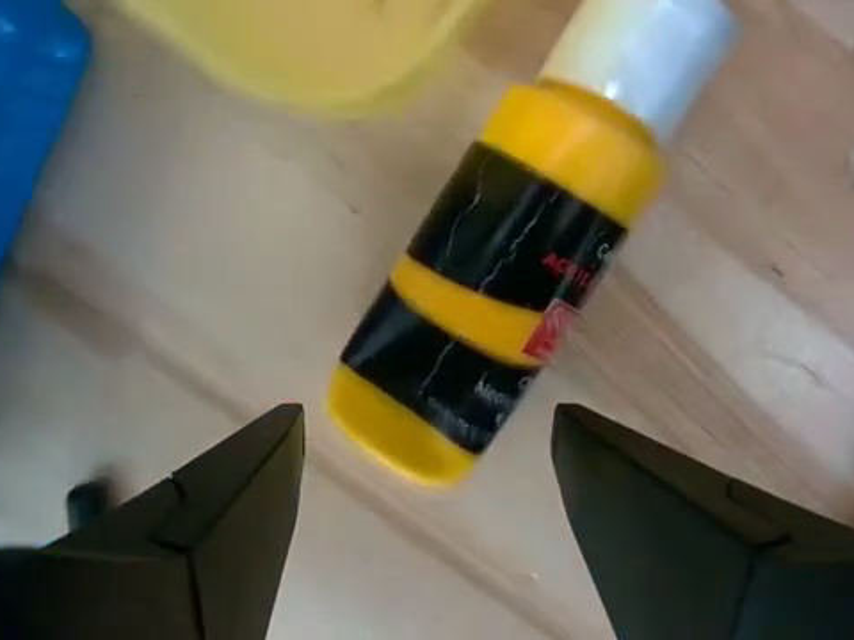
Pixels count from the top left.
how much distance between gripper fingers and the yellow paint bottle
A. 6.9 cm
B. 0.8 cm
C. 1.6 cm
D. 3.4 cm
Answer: D. 3.4 cm
